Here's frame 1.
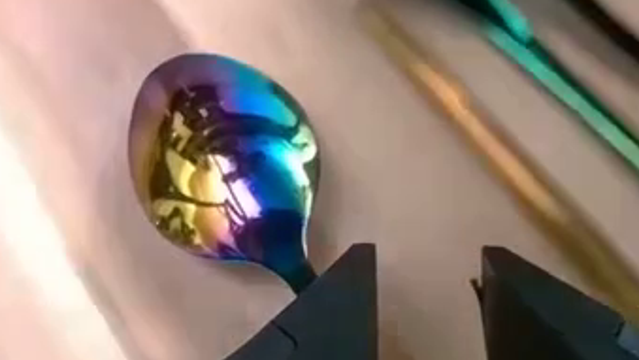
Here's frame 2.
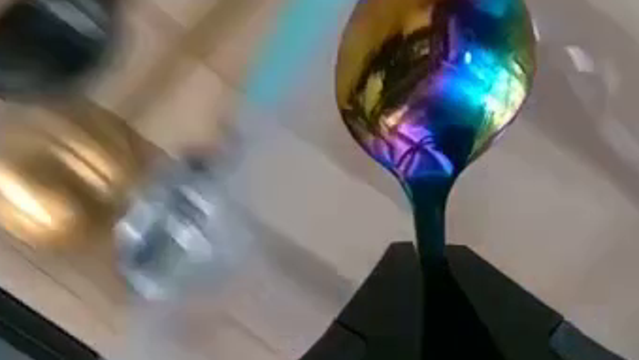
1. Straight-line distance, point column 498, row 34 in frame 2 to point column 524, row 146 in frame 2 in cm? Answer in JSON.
{"result_cm": 12.1}
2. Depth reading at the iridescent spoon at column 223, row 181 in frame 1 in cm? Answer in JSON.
{"result_cm": 10.8}
